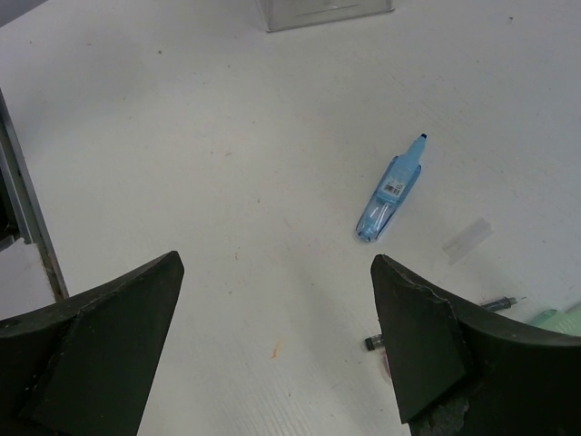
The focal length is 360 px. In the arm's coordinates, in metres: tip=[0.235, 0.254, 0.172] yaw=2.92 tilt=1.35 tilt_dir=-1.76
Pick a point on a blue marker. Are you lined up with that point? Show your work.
Blue marker: pixel (402, 173)
Spot straight below the gripper: (316, 328)
Error right in the image ~ 0.081 m
Error up in the image ~ 0.125 m
Image right, in the arm's axes = (cos(yaw), sin(yaw)) = (cos(2.92), sin(2.92)) = (-0.976, 0.220)
Image up, in the arm's axes = (-sin(yaw), cos(yaw)) = (-0.220, -0.976)
Move = error right * image right + error up * image up = 0.081 * (-0.976, 0.220) + 0.125 * (-0.220, -0.976) = (-0.107, -0.104) m
New position = tip + move = (0.235, 0.254) + (-0.107, -0.104) = (0.128, 0.150) m
Distance to move = sqrt((-0.107)**2 + (-0.104)**2) = 0.149 m
Lined up (within 0.02 m)? 0.149 >= 0.02, so no
